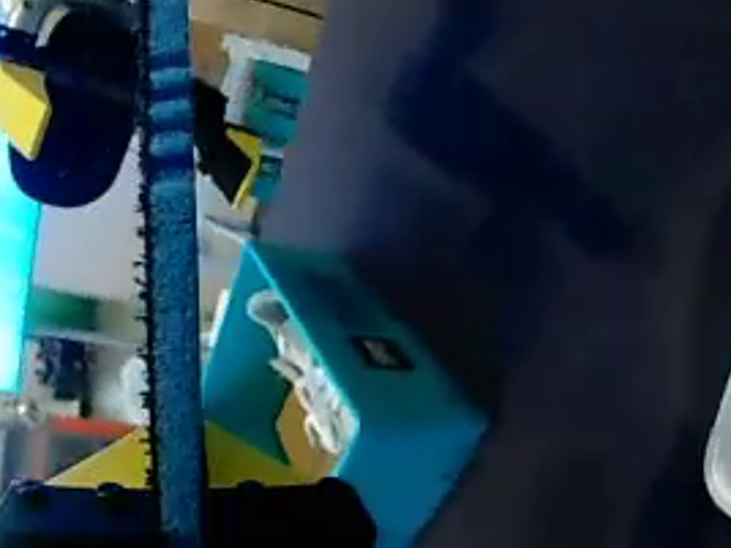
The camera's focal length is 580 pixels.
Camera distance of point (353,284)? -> about 27.6 inches
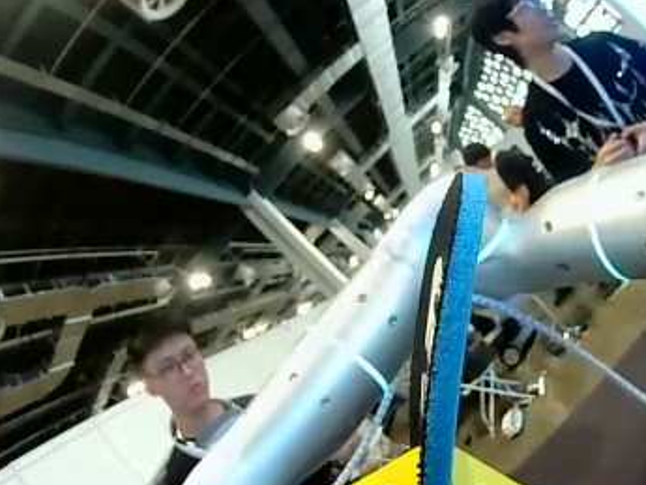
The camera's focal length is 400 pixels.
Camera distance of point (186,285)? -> about 252.3 inches
